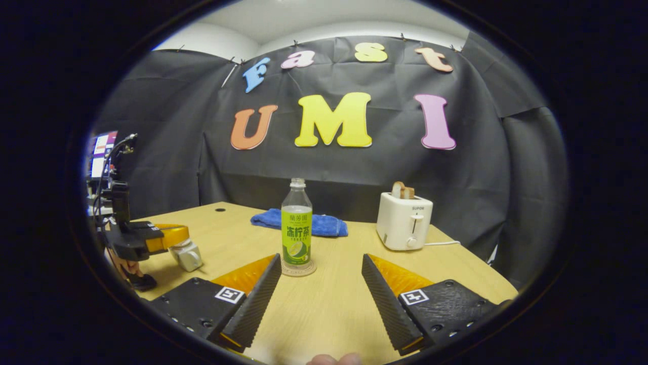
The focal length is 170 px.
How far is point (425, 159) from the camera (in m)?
0.563
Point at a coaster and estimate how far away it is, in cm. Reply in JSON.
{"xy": [305, 271], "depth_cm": 28.5}
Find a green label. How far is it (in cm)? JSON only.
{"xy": [295, 221], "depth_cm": 27.3}
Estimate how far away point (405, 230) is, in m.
0.367
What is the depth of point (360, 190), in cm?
66.4
